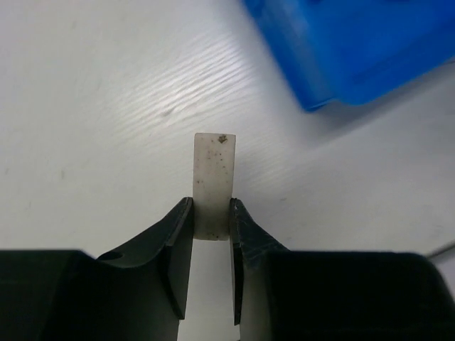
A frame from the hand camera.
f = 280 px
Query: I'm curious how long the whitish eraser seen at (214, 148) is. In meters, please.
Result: Around 0.055 meters
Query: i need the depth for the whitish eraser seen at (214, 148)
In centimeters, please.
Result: Around 14.3 centimeters
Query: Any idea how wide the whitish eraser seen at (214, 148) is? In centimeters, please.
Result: Around 2.0 centimeters
